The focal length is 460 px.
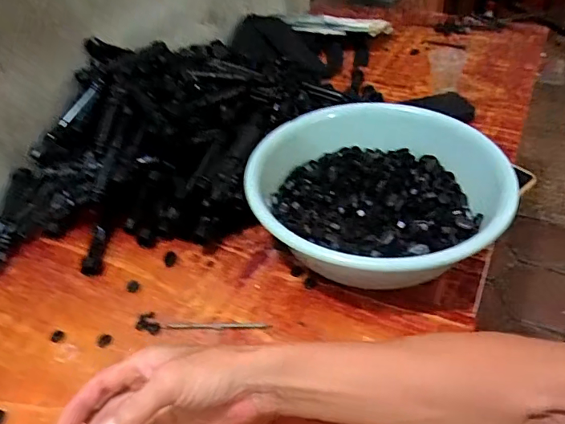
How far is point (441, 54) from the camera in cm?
77.1

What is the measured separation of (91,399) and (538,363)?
35.2 cm

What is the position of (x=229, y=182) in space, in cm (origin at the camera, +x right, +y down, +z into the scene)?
(-6.4, -3.6, 56.9)

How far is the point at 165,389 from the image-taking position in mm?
334

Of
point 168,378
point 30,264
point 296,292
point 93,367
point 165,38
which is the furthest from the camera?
point 165,38

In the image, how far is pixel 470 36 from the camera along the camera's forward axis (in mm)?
984

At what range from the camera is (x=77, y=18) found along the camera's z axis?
25.57 inches

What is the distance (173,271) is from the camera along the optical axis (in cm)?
56.0

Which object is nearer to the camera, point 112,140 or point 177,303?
point 177,303

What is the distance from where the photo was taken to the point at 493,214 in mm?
511

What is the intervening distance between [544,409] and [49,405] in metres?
0.433

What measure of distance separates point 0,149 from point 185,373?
444 mm

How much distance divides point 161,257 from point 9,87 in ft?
0.958

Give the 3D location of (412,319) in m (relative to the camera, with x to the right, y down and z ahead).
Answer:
(0.139, 0.115, 0.487)

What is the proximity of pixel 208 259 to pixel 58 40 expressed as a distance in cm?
36.6

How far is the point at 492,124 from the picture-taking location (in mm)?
739

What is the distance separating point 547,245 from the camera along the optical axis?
1359 mm

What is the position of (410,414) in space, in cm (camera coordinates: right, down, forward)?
(10.2, 16.2, 36.3)

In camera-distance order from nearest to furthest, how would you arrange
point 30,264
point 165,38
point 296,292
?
point 296,292 → point 30,264 → point 165,38

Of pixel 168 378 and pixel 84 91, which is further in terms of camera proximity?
pixel 84 91

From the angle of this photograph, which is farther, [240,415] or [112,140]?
[112,140]

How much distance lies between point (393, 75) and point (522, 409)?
680 mm

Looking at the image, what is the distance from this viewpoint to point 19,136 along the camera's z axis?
62.5cm
